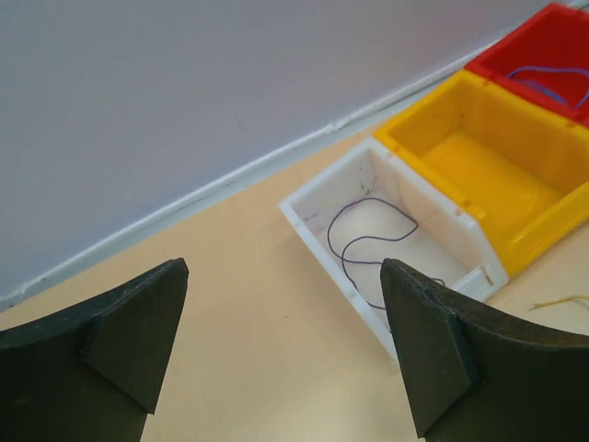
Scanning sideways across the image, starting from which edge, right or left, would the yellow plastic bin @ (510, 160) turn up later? left
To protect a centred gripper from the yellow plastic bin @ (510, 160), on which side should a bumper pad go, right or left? right
